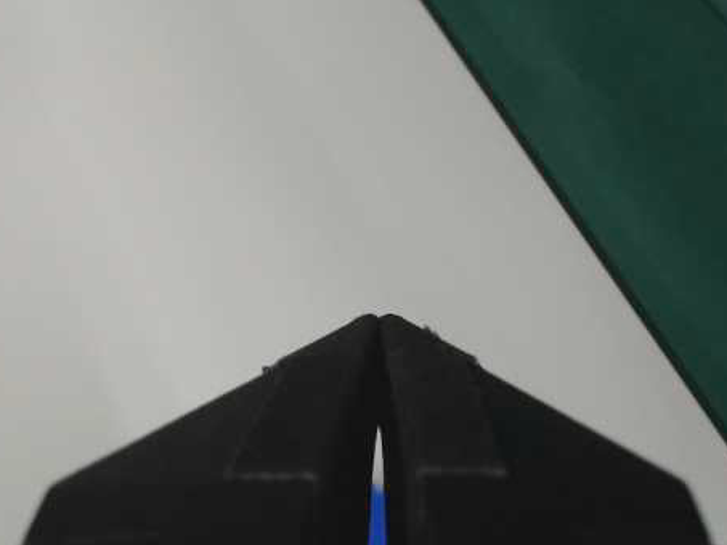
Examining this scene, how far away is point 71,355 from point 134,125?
10.0 cm

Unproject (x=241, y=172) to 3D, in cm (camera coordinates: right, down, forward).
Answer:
(-4.6, -3.8, 39.4)

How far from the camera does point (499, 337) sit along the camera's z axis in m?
0.34

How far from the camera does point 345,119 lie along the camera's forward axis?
40.3 centimetres

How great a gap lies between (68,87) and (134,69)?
0.03 m

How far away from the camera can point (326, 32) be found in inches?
16.97

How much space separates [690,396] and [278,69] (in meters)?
0.20

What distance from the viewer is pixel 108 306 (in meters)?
0.37

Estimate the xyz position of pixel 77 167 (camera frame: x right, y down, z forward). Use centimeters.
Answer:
(-11.0, -4.0, 40.6)

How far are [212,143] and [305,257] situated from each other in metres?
0.07

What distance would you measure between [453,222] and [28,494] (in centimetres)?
17.1

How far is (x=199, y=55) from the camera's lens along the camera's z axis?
42.9cm

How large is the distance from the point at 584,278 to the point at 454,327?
1.98 inches

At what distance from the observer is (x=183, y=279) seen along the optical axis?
373 mm

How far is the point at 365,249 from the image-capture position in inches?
14.55

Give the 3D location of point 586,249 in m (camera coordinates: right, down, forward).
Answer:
(0.079, -0.008, 0.367)

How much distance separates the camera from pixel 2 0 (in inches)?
18.14

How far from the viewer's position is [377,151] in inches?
15.47
